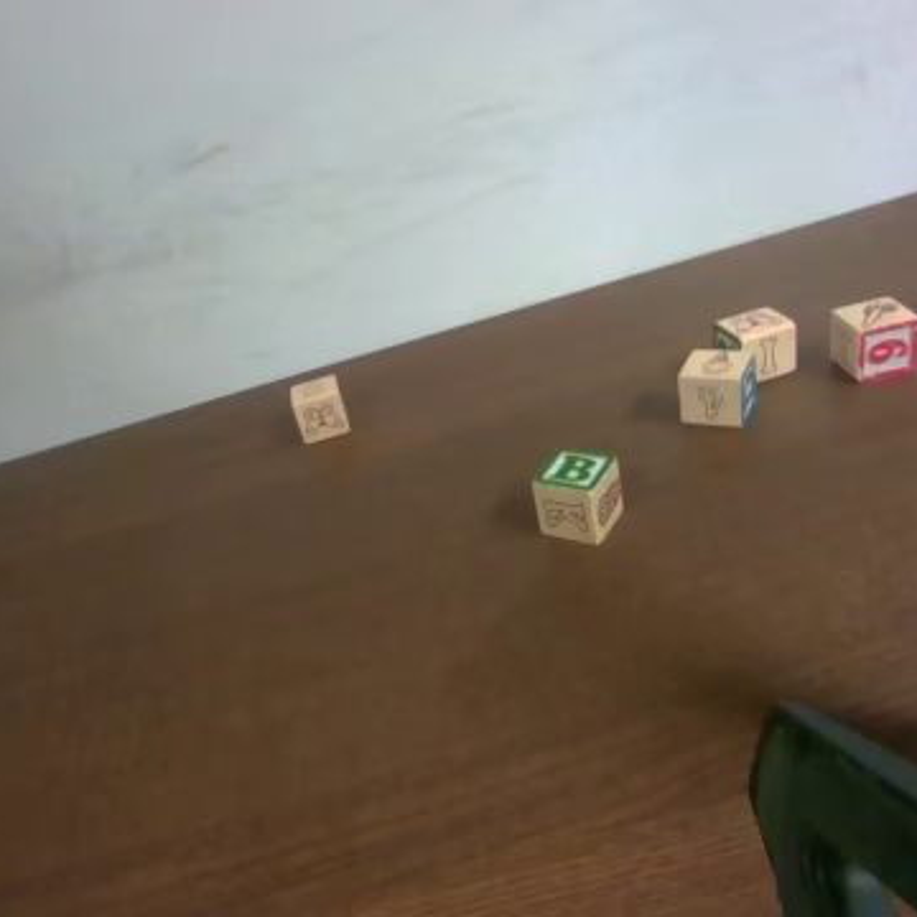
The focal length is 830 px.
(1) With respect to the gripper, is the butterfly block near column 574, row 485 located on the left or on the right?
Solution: Right
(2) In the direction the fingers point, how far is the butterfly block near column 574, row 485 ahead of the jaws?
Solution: 25.7 centimetres
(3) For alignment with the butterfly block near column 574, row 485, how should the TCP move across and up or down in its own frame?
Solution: Right by 9.9 centimetres, down by 10.1 centimetres
